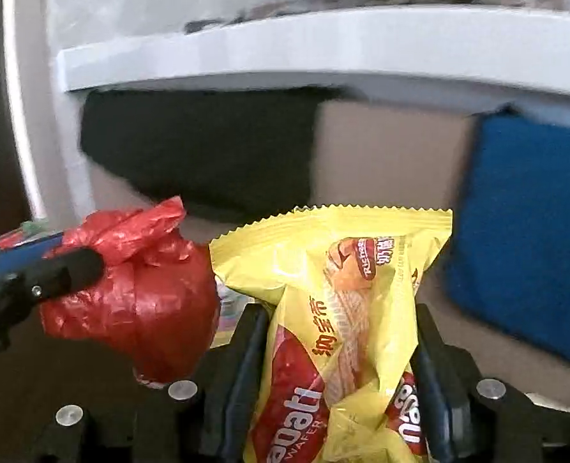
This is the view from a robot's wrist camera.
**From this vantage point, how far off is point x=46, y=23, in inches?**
About 29.4 in.

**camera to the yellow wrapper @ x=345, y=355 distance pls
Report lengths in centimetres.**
Roughly 10.2 cm.

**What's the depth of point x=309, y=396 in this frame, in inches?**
Looks like 3.9 in.

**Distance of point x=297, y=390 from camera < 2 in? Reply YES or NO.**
NO.

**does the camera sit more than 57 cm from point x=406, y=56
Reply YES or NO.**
NO.

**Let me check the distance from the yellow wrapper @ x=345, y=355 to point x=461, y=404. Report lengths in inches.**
It comes to 1.4 in.

